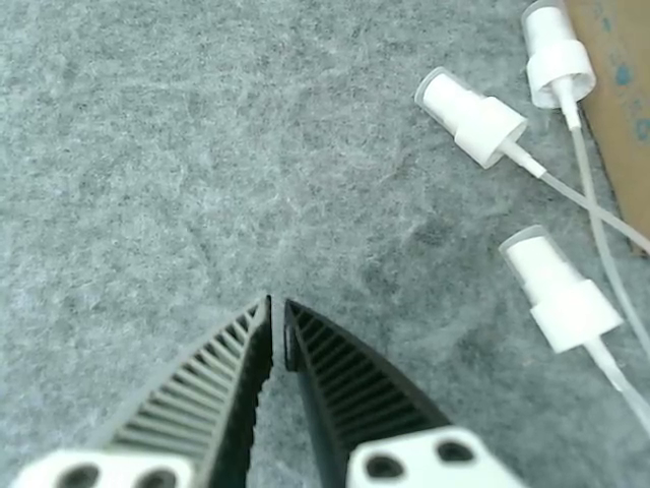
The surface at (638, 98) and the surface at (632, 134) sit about 13 millimeters from each other.
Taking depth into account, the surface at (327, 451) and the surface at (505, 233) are 119 millimeters apart.
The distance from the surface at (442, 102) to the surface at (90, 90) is 157 millimeters.
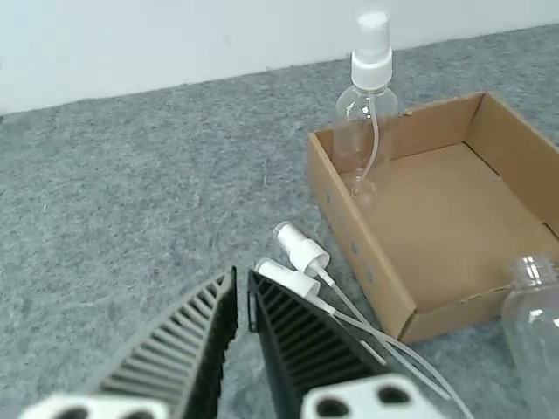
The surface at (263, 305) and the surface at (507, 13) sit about 617 millimeters from each other.
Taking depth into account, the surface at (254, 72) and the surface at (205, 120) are 118 millimeters apart.
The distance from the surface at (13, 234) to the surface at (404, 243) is 398 millimeters.
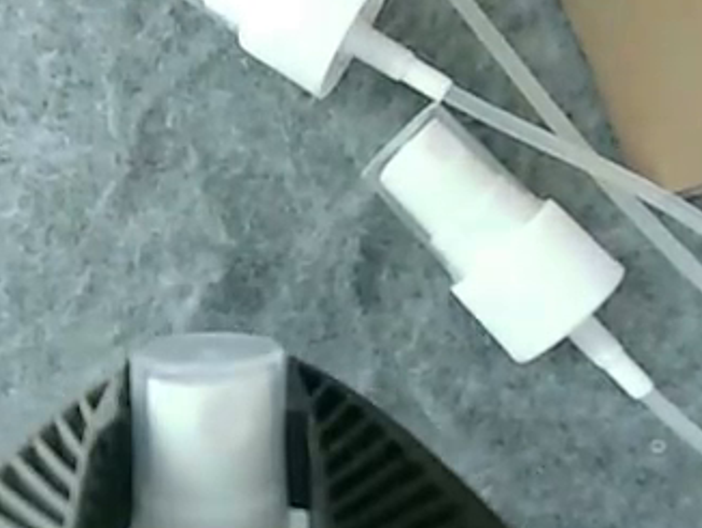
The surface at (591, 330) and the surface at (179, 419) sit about 81 millimeters from each other.
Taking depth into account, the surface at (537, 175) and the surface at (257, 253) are 54 millimeters apart.
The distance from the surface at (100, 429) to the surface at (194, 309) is 66 millimeters.
